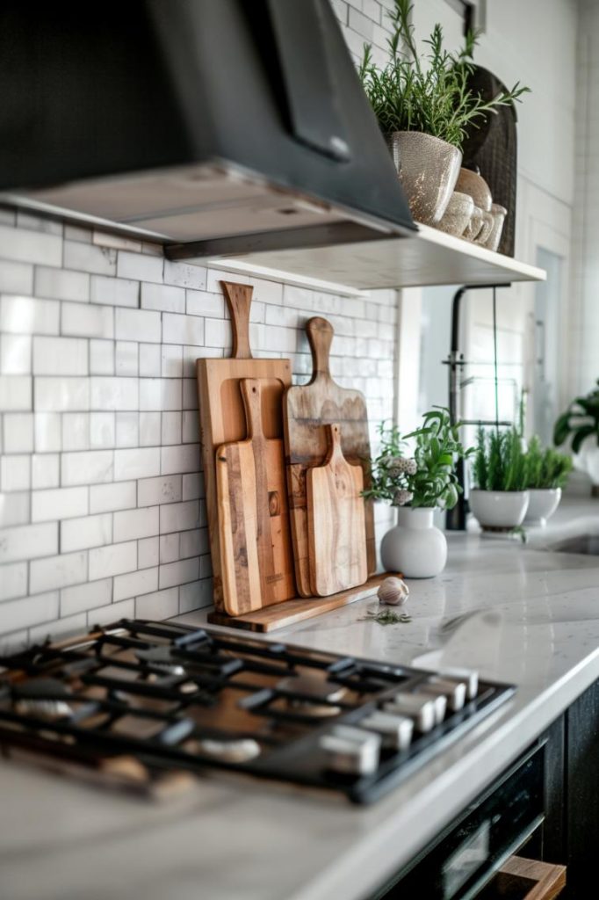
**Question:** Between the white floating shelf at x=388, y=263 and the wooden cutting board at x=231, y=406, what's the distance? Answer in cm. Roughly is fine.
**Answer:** 37 centimetres or so.

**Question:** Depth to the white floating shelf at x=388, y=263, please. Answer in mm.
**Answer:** Around 2349 millimetres.

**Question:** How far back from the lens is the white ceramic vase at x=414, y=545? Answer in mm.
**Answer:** Its depth is about 2544 millimetres.

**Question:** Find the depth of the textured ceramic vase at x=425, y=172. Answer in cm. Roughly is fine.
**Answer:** I'd say 229 centimetres.

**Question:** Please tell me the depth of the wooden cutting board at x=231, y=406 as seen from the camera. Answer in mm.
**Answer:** Roughly 2270 millimetres.

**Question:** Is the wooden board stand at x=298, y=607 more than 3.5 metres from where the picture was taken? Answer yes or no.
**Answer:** No.

